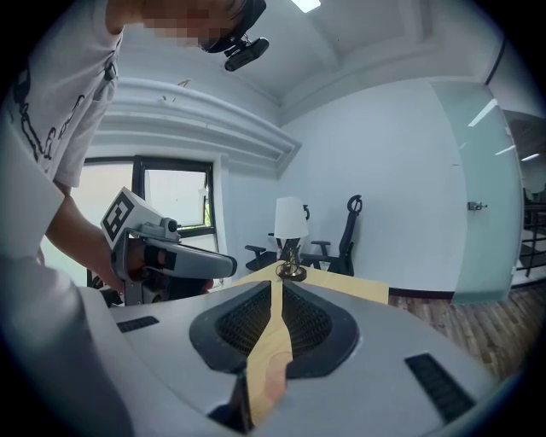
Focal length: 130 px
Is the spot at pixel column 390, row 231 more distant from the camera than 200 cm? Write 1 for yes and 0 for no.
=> 0
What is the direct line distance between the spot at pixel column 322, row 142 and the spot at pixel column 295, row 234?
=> about 155.4 cm
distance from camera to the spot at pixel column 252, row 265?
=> about 146.6 cm
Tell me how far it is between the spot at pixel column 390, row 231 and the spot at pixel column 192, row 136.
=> about 235.9 cm
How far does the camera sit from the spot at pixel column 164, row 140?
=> about 96.5 cm
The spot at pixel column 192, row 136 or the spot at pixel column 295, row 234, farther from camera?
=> the spot at pixel column 192, row 136
